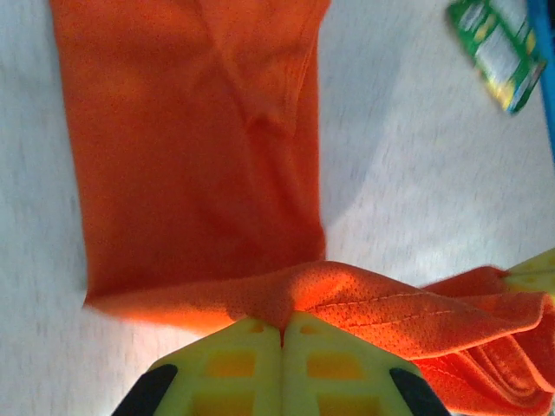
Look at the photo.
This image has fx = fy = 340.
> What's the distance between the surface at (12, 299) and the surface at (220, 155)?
17.4 cm
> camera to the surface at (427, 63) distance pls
40.3 cm
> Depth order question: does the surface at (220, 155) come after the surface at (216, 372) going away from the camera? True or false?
true
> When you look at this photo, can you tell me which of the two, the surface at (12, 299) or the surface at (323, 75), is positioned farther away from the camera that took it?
the surface at (323, 75)
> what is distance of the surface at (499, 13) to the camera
43.4 cm
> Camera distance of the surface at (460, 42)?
42.8 cm
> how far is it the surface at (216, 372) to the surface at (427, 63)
43.7 cm
